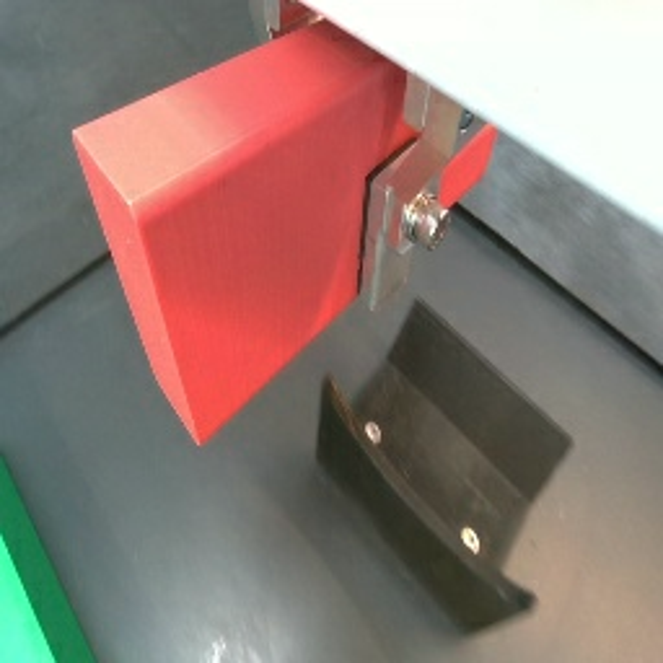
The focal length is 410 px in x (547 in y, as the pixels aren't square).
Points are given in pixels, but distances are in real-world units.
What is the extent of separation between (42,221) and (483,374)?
0.326 metres

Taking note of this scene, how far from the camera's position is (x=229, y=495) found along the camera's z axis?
255 mm

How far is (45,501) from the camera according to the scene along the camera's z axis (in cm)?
24.6

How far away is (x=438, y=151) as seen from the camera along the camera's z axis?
0.396ft

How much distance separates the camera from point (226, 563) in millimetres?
238

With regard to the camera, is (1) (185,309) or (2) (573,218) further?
(2) (573,218)

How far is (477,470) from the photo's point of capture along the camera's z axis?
265 millimetres

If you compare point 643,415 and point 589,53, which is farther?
point 643,415

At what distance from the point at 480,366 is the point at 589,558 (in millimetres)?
111

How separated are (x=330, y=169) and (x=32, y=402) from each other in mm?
268

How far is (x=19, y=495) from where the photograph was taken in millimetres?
244

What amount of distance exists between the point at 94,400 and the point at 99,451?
0.031m

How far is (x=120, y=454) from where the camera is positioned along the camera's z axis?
0.859 feet

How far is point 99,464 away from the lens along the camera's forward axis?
0.258 m

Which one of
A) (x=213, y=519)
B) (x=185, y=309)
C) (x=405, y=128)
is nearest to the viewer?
(x=185, y=309)

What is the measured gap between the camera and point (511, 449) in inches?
10.29

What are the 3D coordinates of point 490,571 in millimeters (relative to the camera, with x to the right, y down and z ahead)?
(76, 81, 183)

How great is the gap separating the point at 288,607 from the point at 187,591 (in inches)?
2.29

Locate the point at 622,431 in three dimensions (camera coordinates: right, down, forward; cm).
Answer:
(21.8, 5.3, 29.3)

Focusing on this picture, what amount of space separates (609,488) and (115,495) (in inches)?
12.81

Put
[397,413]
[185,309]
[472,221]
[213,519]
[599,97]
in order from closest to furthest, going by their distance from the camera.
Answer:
[599,97], [185,309], [213,519], [397,413], [472,221]

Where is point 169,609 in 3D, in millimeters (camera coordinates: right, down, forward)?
(-86, 116, 225)

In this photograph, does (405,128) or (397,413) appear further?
(397,413)
